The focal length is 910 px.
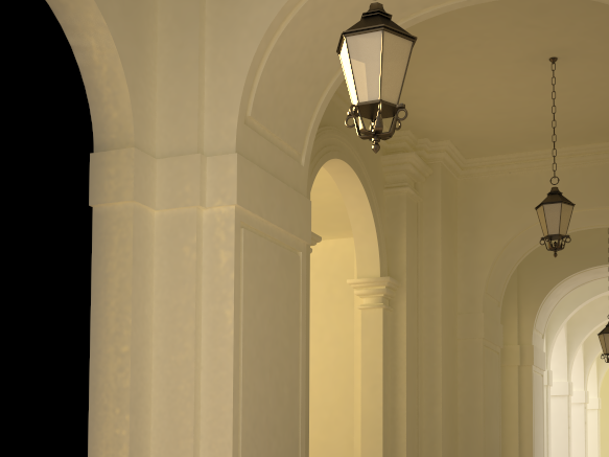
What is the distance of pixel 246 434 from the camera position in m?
7.43

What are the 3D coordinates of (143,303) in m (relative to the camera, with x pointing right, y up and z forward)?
(-1.31, -0.62, 7.57)

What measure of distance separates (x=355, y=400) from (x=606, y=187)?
533 cm

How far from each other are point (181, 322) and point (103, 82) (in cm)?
202

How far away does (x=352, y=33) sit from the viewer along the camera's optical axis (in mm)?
5535

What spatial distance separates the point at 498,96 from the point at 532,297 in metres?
7.34

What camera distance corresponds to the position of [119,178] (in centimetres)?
767

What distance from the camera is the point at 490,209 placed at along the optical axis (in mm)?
15646

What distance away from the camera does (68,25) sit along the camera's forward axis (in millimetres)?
7724

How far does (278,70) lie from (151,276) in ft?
6.88

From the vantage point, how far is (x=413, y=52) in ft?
39.4

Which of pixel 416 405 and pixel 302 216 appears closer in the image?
pixel 302 216

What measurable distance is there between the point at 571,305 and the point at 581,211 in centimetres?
965

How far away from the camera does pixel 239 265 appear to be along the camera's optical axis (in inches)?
302

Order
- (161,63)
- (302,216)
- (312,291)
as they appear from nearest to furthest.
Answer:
(161,63) → (302,216) → (312,291)

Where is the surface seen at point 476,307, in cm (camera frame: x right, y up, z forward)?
(290, -131, 1533)

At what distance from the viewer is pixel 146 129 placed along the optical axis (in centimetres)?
794

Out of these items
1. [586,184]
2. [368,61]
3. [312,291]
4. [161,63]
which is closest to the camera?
[368,61]

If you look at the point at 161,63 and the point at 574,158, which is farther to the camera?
the point at 574,158

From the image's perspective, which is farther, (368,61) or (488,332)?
(488,332)

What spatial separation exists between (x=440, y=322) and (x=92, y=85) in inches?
319

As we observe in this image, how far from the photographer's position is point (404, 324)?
1394 cm

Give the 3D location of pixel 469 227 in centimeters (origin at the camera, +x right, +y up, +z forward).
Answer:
(281, 2, 1573)
